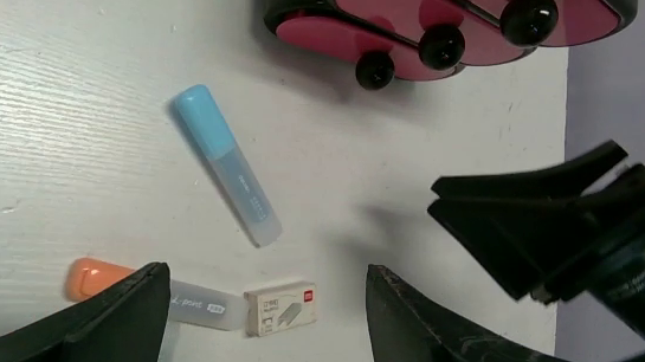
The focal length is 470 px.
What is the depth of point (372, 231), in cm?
41.5
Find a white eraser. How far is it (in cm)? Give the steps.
Position in the image: (282, 308)
Edge pixels: (277, 286), (285, 329)
Span in pixels = sqrt((285 - 277)^2 + (329 - 286)^2) = 44 px
Physical span: about 3.2 cm
Depth = focal length * physical span / span in pixels = 470 * 3.2 / 44 = 34.2 cm
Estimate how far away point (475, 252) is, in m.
0.30
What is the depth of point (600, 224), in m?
0.26
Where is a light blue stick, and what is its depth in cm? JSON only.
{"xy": [226, 182], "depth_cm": 31.0}
